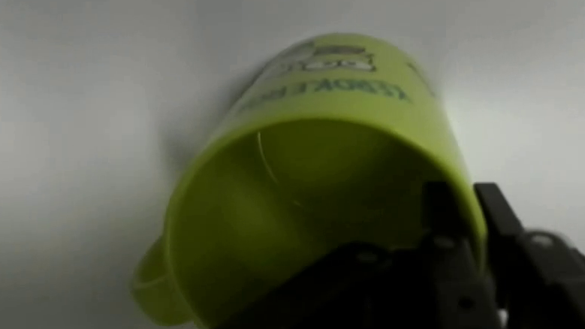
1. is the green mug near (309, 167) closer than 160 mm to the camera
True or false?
false
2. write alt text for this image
A yellow-green mug lying on its side on a pale surface, with a dark gripper at its rim.
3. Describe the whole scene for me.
A yellow-green mug is tipped over with its open end facing the camera, its handle at the lower left. There is dark lettering and a cartoon-like drawing printed on its outside. Black gripper parts reach in from the lower right around the rim, and the background is a plain, dimly lit grey-white.
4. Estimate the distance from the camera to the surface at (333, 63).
Maybe 159 mm.
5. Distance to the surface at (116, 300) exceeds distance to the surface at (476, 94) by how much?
Estimated 78 mm.
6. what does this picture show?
It shows a black gripper at the rim of a yellow-green printed mug, seen close up against a plain pale background.
